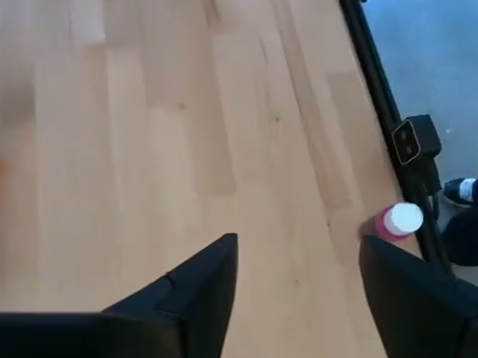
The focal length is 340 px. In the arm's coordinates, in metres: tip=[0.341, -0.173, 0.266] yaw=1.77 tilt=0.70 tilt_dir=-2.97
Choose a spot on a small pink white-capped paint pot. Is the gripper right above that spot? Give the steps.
Small pink white-capped paint pot: at (399, 221)
Spot straight below the gripper: (271, 293)
Gap right in the image: about 0.107 m
Gap up in the image: about 0.054 m
Image right, in the arm's axes = (cos(yaw), sin(yaw)) = (cos(1.77), sin(1.77)) = (-0.198, 0.980)
Image up, in the arm's axes = (-sin(yaw), cos(yaw)) = (-0.980, -0.198)
Move = gap right * image right + gap up * image up = 0.107 * (-0.198, 0.980) + 0.054 * (-0.980, -0.198) = (-0.074, 0.094) m
Target = tip + move = (0.341, -0.173) + (-0.074, 0.094) = (0.267, -0.079) m
Length of the move = sqrt((-0.074)^2 + 0.094^2) = 0.120 m
Lined up (within 0.02 m)? 0.120 >= 0.02, so no
